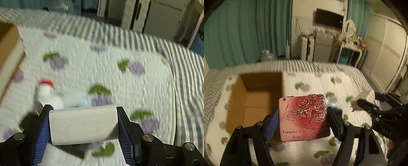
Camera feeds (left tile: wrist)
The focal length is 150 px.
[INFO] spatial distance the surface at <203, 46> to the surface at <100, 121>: 6 feet
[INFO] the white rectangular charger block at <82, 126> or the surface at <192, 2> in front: The white rectangular charger block at <82, 126>
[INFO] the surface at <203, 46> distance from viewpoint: 5 feet
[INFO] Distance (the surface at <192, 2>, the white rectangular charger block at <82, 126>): 7 feet
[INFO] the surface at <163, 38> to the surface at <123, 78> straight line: 5 feet
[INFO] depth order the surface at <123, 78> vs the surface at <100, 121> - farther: The surface at <123, 78>
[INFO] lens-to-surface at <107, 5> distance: 6 feet
